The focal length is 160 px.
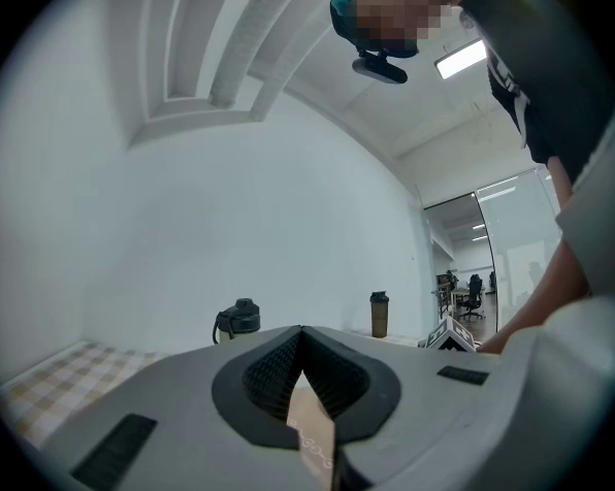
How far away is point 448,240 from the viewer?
9.095 feet

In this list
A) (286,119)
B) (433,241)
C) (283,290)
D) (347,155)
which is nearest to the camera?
(283,290)

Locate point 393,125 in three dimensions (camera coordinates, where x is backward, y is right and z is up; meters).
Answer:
(-1.953, 1.394, 1.937)

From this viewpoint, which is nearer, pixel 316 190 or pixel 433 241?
pixel 316 190

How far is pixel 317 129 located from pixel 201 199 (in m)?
1.005

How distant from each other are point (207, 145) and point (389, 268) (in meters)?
1.432

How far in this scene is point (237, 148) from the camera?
0.624m

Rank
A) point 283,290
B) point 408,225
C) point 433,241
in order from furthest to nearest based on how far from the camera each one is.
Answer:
1. point 433,241
2. point 408,225
3. point 283,290

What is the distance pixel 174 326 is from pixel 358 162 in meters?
1.619

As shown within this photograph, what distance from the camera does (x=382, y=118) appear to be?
73.18 inches

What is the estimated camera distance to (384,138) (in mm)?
2241

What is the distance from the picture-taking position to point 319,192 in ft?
2.868

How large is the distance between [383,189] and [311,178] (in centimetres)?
99.8

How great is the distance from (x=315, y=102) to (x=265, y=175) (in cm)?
151.5

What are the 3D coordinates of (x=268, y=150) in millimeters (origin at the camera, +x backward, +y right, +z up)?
(-726, -201, 500)

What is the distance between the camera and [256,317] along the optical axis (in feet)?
0.978

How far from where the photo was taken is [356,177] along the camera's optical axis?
3.876ft

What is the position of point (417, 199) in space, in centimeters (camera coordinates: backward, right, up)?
(-236.5, 193.8, 80.8)

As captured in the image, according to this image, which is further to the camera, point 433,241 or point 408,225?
point 433,241

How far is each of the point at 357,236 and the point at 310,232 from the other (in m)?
0.396

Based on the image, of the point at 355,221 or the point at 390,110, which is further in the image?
the point at 390,110

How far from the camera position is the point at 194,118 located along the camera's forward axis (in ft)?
1.682

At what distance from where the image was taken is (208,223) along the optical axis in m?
0.507
